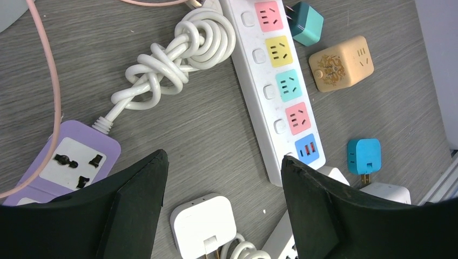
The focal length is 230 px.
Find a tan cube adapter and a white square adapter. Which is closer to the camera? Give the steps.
Tan cube adapter: at (341, 64), depth ≈ 29.7 cm
White square adapter: at (202, 221), depth ≈ 24.0 cm
Comparison: 24.0 < 29.7
Closer to the camera: white square adapter
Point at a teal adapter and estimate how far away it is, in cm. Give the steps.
Location: (363, 148)
Edges: (364, 138), (364, 174)
Span in the image = 174 − 138 = 36 px
Physical span ≈ 5.6 cm
Depth = focal length × physical span ÷ span in the image = 230 × 5.6 ÷ 36 = 35.8 cm
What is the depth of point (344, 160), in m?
0.370
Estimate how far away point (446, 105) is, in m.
0.535
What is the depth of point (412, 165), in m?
0.465
